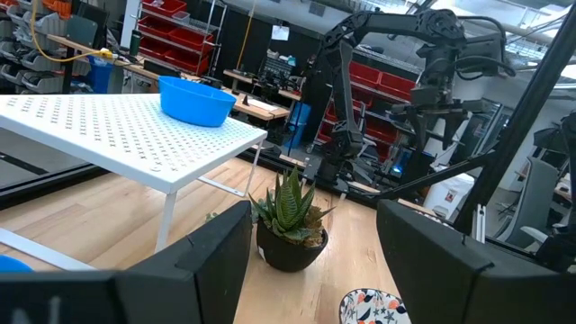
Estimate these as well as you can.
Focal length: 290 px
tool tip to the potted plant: 26 centimetres
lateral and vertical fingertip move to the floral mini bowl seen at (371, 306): right 8 centimetres, down 20 centimetres
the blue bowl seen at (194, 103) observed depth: 41 centimetres
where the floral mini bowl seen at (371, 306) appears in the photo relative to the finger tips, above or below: below
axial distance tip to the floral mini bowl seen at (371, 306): 15 centimetres
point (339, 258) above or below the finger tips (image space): below
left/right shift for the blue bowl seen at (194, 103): left 15 centimetres
